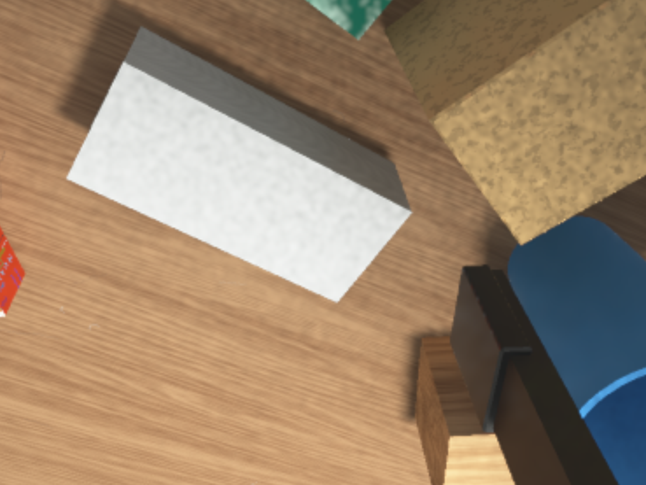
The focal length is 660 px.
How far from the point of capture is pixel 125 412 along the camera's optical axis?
0.341 metres

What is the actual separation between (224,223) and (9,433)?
20.2 cm

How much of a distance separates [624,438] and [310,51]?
185mm

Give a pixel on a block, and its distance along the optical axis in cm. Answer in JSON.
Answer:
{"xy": [238, 170], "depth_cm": 22.3}

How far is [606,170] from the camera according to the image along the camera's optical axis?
187 millimetres

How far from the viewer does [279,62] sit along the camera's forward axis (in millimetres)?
239

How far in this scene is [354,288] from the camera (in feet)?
0.997

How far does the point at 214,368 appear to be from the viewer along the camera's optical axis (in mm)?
327

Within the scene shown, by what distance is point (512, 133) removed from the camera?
7.00 inches

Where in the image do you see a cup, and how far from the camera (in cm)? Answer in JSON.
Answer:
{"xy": [634, 335], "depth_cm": 22.3}

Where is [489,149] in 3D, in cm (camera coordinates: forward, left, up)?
(18.0, -4.4, 2.5)

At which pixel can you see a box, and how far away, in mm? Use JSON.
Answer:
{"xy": [582, 58], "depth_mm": 167}

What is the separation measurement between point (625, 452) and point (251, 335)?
0.159 m

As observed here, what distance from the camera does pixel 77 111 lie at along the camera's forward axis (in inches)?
9.57

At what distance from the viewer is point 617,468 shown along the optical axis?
0.253 m

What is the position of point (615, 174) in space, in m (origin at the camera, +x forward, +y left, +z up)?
(0.188, -0.079, 0.019)

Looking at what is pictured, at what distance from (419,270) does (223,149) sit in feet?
0.394
